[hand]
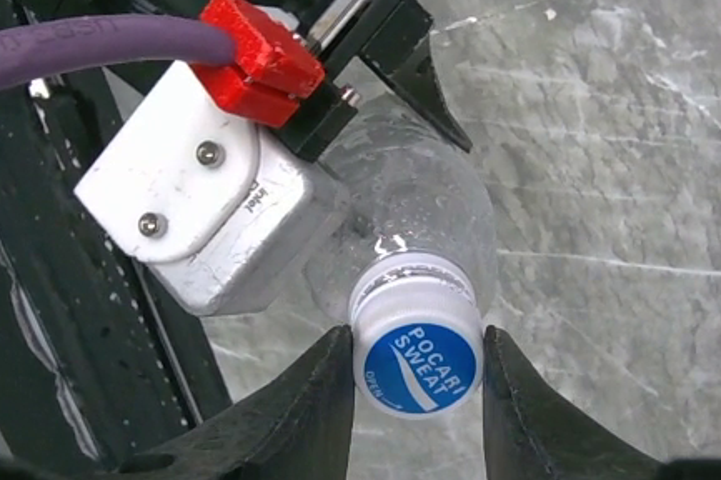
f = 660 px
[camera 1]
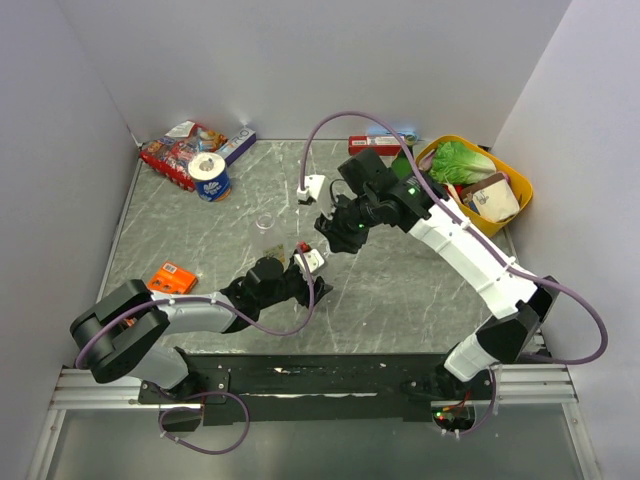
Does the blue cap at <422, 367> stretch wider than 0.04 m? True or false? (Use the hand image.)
false
